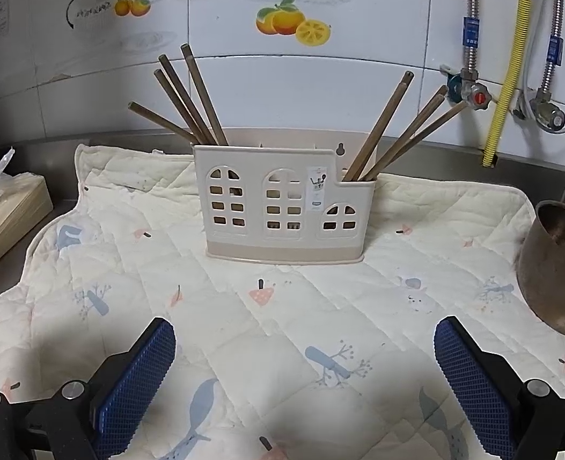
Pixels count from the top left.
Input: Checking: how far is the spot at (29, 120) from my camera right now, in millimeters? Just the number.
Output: 491
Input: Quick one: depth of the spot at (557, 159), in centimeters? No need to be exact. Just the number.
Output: 41
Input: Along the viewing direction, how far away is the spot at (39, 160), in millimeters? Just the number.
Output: 506
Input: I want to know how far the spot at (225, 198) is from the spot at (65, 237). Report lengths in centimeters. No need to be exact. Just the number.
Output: 26
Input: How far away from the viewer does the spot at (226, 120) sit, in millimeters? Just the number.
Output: 467
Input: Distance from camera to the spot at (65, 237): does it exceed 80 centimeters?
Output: No
